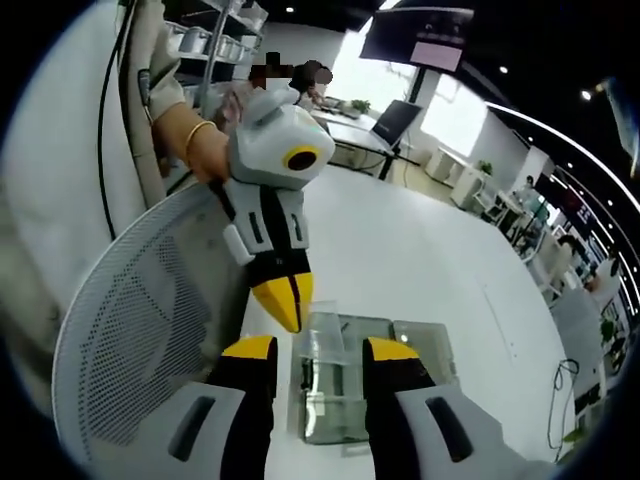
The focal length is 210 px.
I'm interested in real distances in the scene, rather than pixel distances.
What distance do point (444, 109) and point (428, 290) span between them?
204.46 inches

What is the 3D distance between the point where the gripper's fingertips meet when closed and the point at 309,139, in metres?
0.137

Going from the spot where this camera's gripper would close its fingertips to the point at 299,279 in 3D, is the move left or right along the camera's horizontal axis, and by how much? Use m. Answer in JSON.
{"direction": "left", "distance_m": 0.021}

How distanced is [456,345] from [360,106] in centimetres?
329.1

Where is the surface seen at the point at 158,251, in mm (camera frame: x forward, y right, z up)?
(174, -170, -7)

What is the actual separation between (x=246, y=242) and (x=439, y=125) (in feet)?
17.535

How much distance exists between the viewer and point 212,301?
24.9 cm

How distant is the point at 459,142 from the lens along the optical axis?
151.55 inches

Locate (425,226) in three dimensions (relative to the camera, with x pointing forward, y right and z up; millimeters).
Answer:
(605, 329, 57)

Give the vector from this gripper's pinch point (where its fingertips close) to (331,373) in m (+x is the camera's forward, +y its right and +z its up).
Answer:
(0.109, 0.010, -0.103)

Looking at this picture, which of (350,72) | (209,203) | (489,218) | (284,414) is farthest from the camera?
(350,72)

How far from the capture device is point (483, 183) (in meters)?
2.640

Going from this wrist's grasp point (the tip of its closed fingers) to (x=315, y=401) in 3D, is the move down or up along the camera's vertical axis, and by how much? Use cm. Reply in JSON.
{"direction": "down", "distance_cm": 12.6}

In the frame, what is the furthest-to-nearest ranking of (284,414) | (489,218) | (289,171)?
(489,218)
(284,414)
(289,171)

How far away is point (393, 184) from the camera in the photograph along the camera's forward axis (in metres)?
0.795

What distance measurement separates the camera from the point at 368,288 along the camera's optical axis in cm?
36.1

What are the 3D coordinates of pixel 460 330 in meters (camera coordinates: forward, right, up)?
(0.330, 0.280, -0.172)

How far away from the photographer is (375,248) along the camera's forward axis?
451mm

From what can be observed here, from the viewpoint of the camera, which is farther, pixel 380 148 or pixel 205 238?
pixel 380 148

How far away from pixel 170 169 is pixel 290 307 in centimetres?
220.1

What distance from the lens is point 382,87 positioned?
338.4 cm

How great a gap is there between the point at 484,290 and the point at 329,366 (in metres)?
0.491

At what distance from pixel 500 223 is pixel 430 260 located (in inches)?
136.25

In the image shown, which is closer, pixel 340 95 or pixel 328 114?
pixel 328 114

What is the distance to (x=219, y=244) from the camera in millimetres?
265

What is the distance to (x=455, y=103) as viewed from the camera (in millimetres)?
3344

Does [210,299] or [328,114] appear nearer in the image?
[210,299]
